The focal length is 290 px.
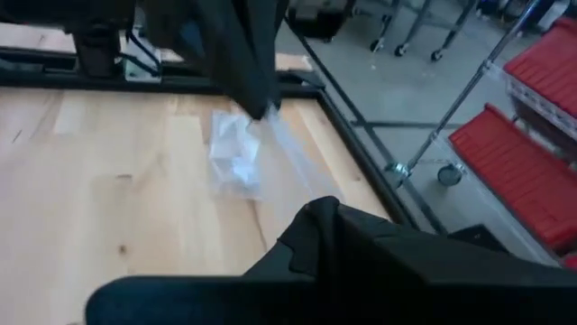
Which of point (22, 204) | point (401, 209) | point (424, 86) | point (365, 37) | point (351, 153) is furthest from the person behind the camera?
point (365, 37)

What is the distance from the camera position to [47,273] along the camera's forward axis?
248 mm

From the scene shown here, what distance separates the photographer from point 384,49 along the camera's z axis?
123.42 inches

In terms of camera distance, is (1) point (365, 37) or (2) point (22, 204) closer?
(2) point (22, 204)

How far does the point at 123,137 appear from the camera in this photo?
37.7cm

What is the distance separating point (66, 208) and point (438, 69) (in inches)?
138.64

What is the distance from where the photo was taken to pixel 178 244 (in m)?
0.296

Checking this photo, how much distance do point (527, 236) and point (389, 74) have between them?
79.62 inches

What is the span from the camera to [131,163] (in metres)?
0.352

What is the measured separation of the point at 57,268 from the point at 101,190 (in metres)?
0.090

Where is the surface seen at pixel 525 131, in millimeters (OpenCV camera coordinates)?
(863, -120, 1060)

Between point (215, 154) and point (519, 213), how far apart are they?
109.9 centimetres

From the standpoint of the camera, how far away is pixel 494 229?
1.488 metres

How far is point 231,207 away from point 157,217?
3.15 inches

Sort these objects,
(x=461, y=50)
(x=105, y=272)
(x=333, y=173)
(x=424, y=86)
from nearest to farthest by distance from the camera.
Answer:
(x=105, y=272) → (x=333, y=173) → (x=424, y=86) → (x=461, y=50)

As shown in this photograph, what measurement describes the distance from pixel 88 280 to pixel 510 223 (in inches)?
47.88

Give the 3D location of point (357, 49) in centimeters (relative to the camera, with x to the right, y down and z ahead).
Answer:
(67.8, -115.0, 291.5)

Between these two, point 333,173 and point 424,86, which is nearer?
point 333,173

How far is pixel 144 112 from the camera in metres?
0.423

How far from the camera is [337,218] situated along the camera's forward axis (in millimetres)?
85

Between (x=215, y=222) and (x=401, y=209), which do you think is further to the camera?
(x=401, y=209)

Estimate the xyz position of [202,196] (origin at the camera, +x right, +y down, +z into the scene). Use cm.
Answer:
(-10.3, 3.8, 34.5)

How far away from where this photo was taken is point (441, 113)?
2.372 meters
